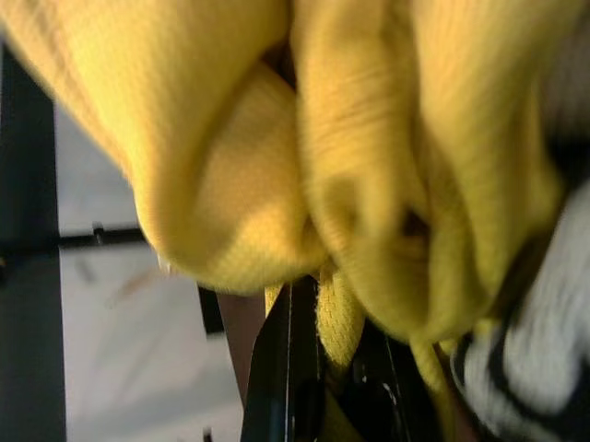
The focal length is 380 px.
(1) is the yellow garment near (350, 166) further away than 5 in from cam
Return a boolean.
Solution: false
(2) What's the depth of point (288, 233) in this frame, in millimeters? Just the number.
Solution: 60
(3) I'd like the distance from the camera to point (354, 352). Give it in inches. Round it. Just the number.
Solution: 3
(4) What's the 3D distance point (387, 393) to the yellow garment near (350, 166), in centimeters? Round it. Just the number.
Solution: 4
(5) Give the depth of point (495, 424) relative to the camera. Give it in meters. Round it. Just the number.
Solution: 0.07
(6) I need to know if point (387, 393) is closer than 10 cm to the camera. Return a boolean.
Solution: true
